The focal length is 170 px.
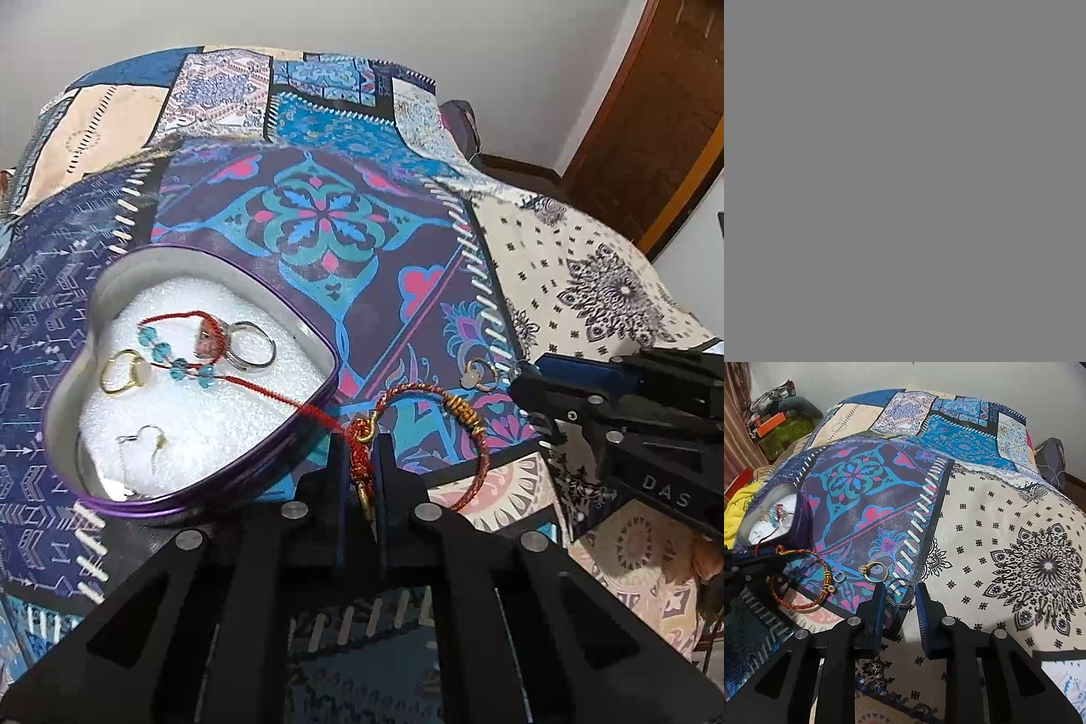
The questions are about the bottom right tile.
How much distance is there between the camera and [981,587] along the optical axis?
123 millimetres

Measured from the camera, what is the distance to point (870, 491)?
0.175m

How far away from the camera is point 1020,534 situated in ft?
0.451

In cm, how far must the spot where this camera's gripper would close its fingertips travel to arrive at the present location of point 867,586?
3.1

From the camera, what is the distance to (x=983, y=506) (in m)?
0.158

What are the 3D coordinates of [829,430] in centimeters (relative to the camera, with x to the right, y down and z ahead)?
(-24.6, -37.8, 44.4)

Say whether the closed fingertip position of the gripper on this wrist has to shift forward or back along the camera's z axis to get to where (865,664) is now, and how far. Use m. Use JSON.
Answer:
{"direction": "back", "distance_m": 0.026}

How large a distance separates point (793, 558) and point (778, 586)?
0.036 metres

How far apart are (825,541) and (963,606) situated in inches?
5.71

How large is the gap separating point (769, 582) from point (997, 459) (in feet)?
1.598

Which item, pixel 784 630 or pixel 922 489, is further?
pixel 922 489

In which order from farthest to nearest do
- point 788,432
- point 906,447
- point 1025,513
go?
point 788,432 → point 906,447 → point 1025,513

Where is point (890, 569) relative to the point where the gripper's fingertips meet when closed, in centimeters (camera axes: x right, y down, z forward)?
(-0.8, -1.6, 2.0)

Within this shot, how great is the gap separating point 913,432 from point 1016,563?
0.454m

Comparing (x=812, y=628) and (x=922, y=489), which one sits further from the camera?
(x=922, y=489)

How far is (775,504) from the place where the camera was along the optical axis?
17.2 centimetres

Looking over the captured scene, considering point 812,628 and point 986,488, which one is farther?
point 986,488

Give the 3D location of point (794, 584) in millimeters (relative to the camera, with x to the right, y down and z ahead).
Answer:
(-109, 41, 142)

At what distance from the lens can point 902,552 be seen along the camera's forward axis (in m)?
0.153

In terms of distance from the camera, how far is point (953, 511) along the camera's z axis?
15.8cm

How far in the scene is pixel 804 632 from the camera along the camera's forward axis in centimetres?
6.3

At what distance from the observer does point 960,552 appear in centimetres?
14.6

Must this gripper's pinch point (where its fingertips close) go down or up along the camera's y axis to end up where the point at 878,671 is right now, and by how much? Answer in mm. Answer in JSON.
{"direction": "down", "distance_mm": 55}

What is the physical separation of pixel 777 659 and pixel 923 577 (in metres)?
0.121

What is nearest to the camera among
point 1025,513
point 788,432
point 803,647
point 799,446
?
point 803,647

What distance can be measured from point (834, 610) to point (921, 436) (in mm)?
427

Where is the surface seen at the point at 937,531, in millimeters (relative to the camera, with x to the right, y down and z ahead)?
(30, -11, 155)
